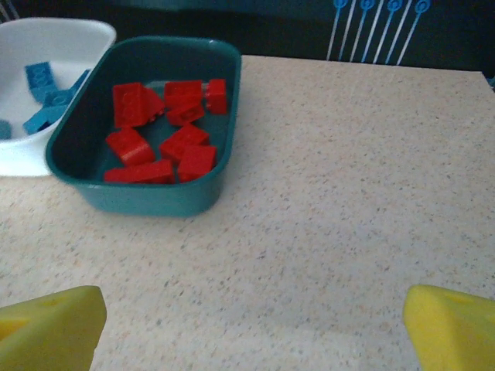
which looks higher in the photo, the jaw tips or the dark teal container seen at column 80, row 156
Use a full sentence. In the photo, the dark teal container seen at column 80, row 156 appears higher than the jaw tips.
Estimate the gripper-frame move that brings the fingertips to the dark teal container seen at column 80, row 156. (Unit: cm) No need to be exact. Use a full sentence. Move the gripper 17 cm left, 3 cm down and 22 cm forward.
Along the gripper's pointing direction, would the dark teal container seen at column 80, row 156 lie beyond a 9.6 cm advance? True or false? true
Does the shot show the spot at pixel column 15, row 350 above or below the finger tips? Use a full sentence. In the shot, the spot at pixel column 15, row 350 is below the finger tips.
